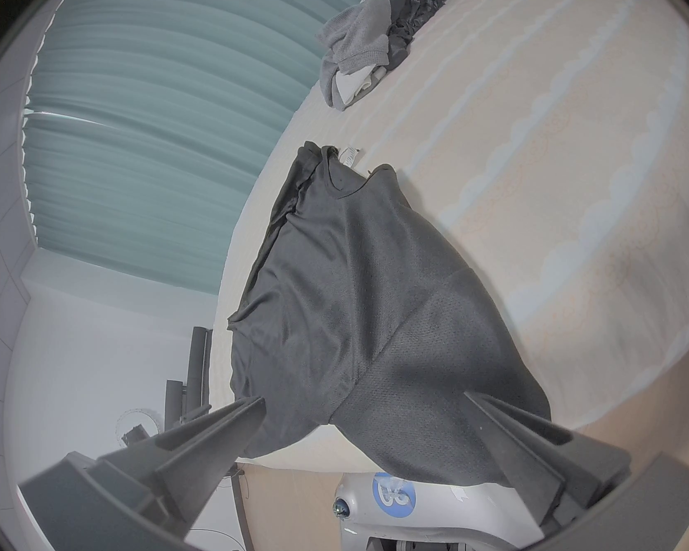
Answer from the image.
- The surface at (198,374) vs the surface at (275,128), which is nearer the lens?
- The surface at (275,128).
- Determine the distance from the surface at (275,364) to the surface at (207,392). Roughly is fine.
- Approx. 2.2 m.
- Distance to the surface at (275,364) exceeds distance to the surface at (524,340) by how much? Roughly is fine.
- Approx. 0.2 m.
- From where this photo was taken, how far away is the surface at (207,392)? Roughly is fine.
- Approx. 1.8 m.
- What's the depth of the surface at (184,166) in this frame? Roughly is fine.
- Approx. 1.3 m.
- Depth to the surface at (291,330), please. Roughly is fine.
- Approx. 0.3 m.
- The surface at (184,166) is how far from the surface at (275,128)? Roughly is fine.
- Approx. 0.8 m.
